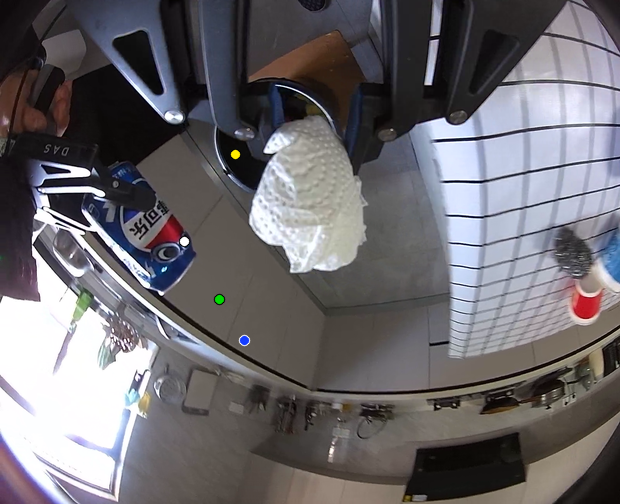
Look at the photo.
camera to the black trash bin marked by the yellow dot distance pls Around 16.9 in
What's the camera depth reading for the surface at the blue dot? Around 42.8 in
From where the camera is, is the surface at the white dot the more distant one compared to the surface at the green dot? No
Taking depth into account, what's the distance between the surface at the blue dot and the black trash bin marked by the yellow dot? Around 38.4 in
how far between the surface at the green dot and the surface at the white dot Around 38.7 in
